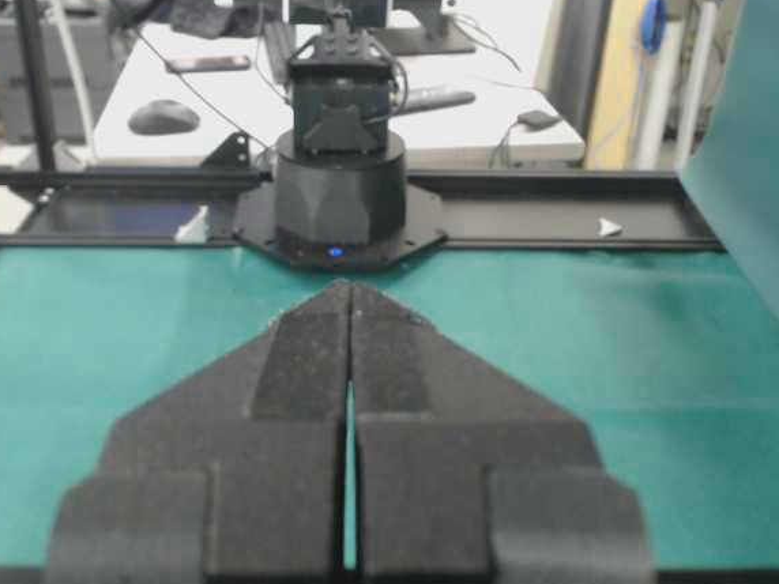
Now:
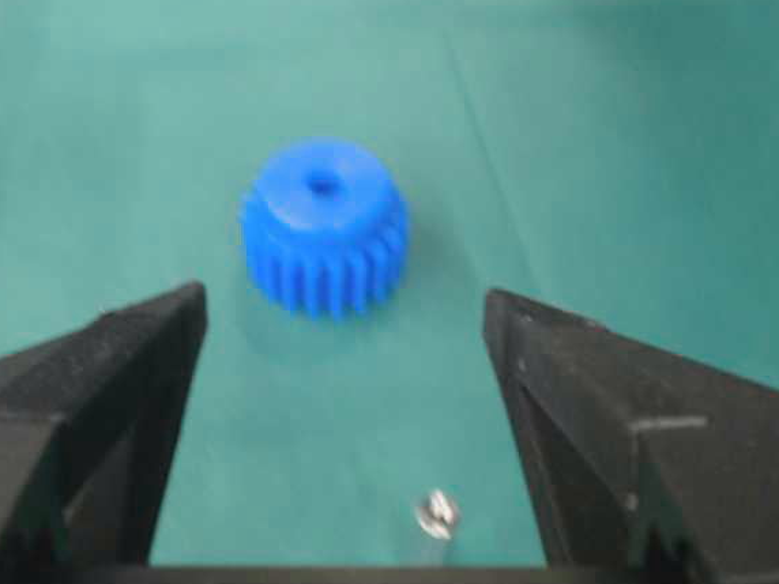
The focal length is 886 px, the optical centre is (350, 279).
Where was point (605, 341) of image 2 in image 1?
on the gripper
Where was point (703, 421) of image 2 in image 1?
on the gripper
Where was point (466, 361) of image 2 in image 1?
out of view
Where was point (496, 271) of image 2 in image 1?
out of view
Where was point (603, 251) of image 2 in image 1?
out of view
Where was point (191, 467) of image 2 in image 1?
out of view
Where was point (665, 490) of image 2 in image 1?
on the gripper
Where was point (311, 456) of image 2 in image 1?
out of view
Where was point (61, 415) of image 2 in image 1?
on the gripper
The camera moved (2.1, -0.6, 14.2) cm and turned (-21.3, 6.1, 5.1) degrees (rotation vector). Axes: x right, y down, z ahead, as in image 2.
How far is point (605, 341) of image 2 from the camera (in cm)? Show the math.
Match in image 1: it moves with the camera, so can't triangulate
Depth by eye ≈ 12.0 cm
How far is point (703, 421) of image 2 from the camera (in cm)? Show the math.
Match in image 1: it moves with the camera, so can't triangulate
Depth by eye ≈ 9.3 cm
